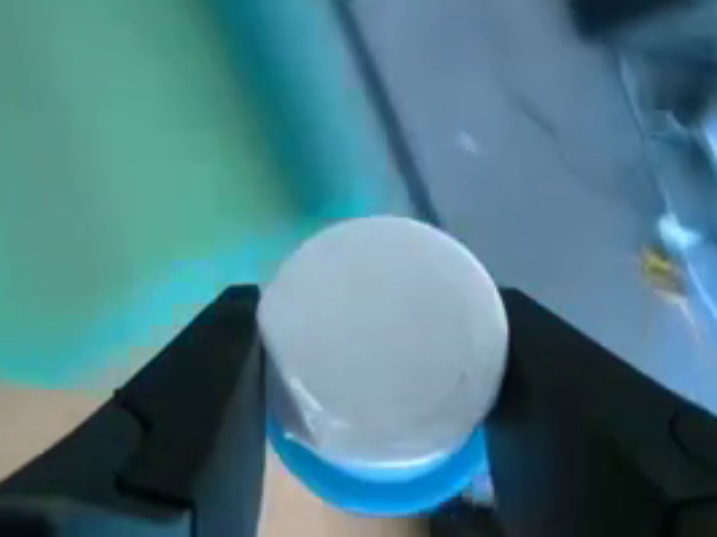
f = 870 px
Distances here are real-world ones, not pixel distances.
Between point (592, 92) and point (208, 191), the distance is 2.46 metres.
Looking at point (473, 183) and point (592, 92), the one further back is point (592, 92).
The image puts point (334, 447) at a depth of 0.09 metres.
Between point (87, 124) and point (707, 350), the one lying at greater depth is point (707, 350).
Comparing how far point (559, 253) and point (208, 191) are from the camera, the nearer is point (208, 191).
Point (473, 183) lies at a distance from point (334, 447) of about 2.03 metres.
